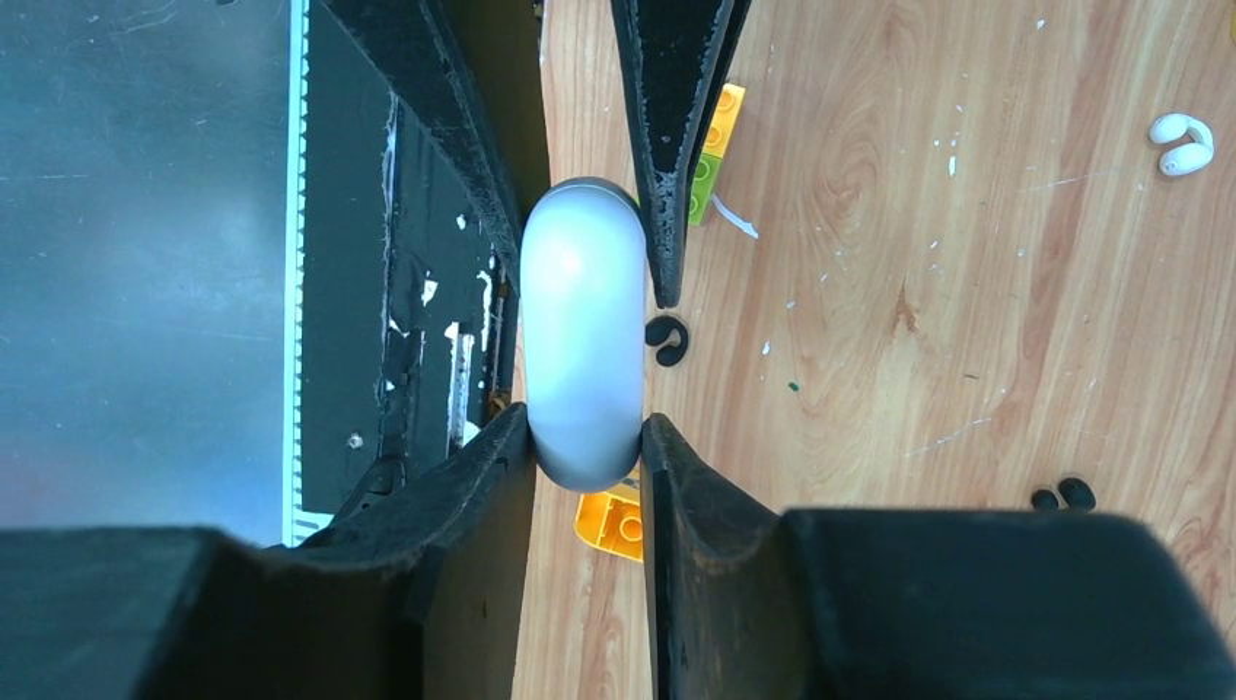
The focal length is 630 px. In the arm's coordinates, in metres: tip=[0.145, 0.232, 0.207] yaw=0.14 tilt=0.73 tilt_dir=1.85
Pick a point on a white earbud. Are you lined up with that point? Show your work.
White earbud: at (1191, 156)
Going straight down, the gripper lands at: (586, 422)
Error right in the image: about 0.239 m
Error up in the image: about 0.077 m
Image right, in the arm's axes = (cos(yaw), sin(yaw)) = (cos(0.14), sin(0.14)) = (0.990, 0.140)
Image up, in the arm's axes = (-sin(yaw), cos(yaw)) = (-0.140, 0.990)
Move = error right * image right + error up * image up = 0.239 * (0.990, 0.140) + 0.077 * (-0.140, 0.990) = (0.226, 0.110) m
Target = tip + move = (0.145, 0.232) + (0.226, 0.110) = (0.371, 0.342) m
Distance to move = sqrt(0.226^2 + 0.110^2) = 0.251 m
Lined up (within 0.02 m)? 0.251 >= 0.02, so no
